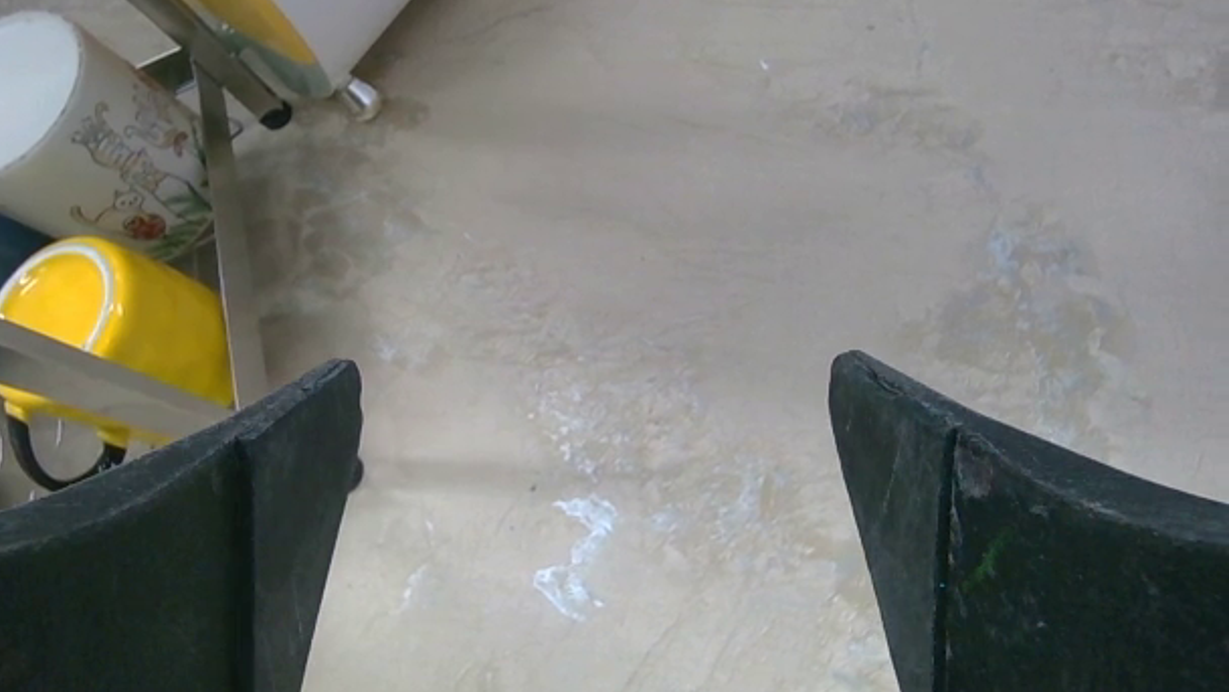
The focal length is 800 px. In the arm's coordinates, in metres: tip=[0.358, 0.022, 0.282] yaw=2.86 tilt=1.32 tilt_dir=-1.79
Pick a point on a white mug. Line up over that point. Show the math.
White mug: pixel (59, 138)
Where the gripper would land: (723, 530)
Gap right in the image ≈ -0.284 m
Gap up in the image ≈ 0.168 m
Image right, in the arm's axes = (cos(yaw), sin(yaw)) = (cos(2.86), sin(2.86)) = (-0.961, 0.278)
Image up, in the arm's axes = (-sin(yaw), cos(yaw)) = (-0.278, -0.961)
Move = gap right × image right + gap up × image up = -0.284 × (-0.961, 0.278) + 0.168 × (-0.278, -0.961) = (0.226, -0.240) m
New position = tip + move = (0.358, 0.022) + (0.226, -0.240) = (0.584, -0.218) m
Distance to move = √(0.226² + (-0.240)²) = 0.330 m
Lined up before moving (within 0.02 m)? 0.330 ≥ 0.02, so no
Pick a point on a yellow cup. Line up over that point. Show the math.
Yellow cup: pixel (85, 292)
Where the gripper would land: (723, 530)
Gap right in the image ≈ -0.267 m
Gap up in the image ≈ 0.096 m
Image right, in the arm's axes = (cos(yaw), sin(yaw)) = (cos(2.86), sin(2.86)) = (-0.961, 0.278)
Image up, in the arm's axes = (-sin(yaw), cos(yaw)) = (-0.278, -0.961)
Move = gap right × image right + gap up × image up = -0.267 × (-0.961, 0.278) + 0.096 × (-0.278, -0.961) = (0.230, -0.166) m
New position = tip + move = (0.358, 0.022) + (0.230, -0.166) = (0.588, -0.144) m
Distance to move = √(0.230² + (-0.166)²) = 0.284 m
Lined up before moving (within 0.02 m)? 0.284 ≥ 0.02, so no
